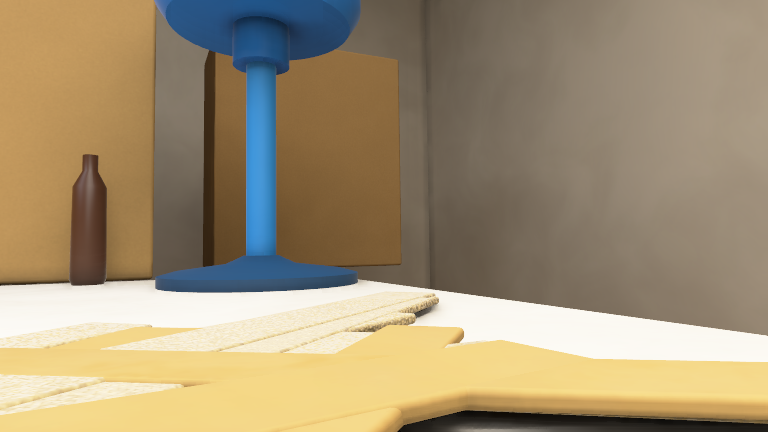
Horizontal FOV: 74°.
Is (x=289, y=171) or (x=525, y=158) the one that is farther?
(x=525, y=158)

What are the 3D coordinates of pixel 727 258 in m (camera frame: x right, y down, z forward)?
(0.995, 0.123, 1.464)

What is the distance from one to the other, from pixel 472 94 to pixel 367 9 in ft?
2.764

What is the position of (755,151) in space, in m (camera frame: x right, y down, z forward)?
(1.029, -0.179, 1.400)

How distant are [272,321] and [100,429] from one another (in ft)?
0.655

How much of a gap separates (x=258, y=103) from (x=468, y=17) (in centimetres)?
208.4

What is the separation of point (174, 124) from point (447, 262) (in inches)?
62.17

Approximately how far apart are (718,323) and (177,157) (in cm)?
227.1

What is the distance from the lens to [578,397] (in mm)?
166

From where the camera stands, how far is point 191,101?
2.475 meters

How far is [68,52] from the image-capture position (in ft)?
3.345

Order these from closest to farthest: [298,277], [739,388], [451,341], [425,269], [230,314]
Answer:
[739,388] → [451,341] → [230,314] → [298,277] → [425,269]

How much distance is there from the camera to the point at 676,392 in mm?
164

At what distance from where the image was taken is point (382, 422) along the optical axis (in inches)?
5.71

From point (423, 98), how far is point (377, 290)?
247.2 centimetres

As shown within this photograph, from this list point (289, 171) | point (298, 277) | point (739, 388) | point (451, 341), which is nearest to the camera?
point (739, 388)

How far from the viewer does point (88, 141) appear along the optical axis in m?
1.025

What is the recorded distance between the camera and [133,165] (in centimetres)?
105.7

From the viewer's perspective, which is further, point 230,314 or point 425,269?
point 425,269

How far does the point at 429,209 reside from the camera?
9.855ft

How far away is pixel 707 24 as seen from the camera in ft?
5.005

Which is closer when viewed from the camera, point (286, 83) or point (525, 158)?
point (286, 83)

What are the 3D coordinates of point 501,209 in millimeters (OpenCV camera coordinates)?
(557, -31, 2396)
